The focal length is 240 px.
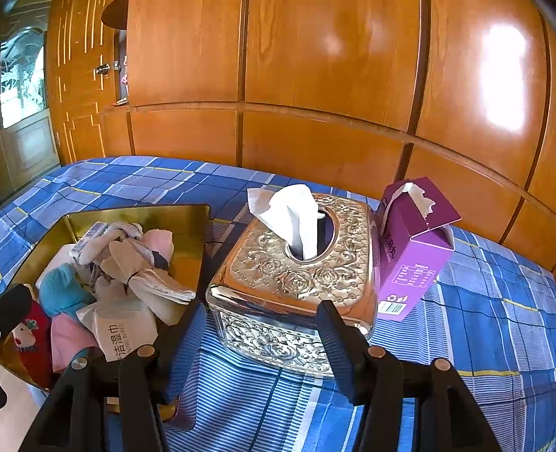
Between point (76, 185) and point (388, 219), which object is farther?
point (76, 185)

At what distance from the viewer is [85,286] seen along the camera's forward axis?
20.8 cm

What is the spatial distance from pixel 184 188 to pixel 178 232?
161 millimetres

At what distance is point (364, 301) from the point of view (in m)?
0.143

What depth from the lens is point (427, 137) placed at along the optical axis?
417 millimetres

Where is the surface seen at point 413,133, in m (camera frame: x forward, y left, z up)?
(0.424, -0.291, 0.200)

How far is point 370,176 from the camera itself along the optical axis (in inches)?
19.93

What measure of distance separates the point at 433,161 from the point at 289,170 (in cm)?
34.2

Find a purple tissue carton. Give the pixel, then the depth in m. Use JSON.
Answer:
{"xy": [410, 249], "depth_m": 0.189}

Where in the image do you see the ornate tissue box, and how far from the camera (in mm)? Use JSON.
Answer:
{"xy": [297, 276], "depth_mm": 157}

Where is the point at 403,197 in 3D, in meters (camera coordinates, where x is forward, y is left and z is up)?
(0.228, -0.133, 0.032)

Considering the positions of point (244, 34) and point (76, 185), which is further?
point (76, 185)

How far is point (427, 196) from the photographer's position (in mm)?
211

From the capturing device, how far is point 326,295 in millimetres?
145

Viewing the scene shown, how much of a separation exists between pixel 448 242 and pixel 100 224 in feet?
1.341

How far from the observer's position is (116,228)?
0.240 m

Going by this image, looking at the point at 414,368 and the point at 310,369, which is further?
the point at 310,369

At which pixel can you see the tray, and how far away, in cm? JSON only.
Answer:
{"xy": [133, 214], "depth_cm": 31.2}

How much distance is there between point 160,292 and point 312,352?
0.449 feet

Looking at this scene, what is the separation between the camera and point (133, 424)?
0.116 feet
